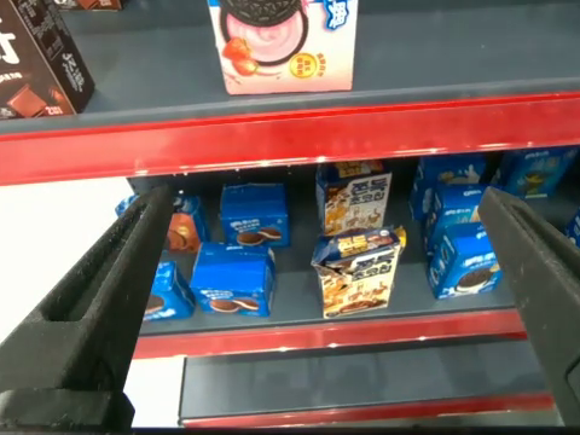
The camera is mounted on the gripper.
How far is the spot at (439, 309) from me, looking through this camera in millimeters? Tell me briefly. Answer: Maybe 600 mm.
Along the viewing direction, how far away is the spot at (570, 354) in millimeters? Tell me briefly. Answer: Roughly 84 mm from the viewpoint.
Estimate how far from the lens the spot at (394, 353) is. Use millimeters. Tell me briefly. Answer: 958 mm.
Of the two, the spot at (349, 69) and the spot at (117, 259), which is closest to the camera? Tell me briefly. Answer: The spot at (117, 259), by the look of it.
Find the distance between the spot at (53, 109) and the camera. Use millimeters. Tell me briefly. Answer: Close to 283 mm.
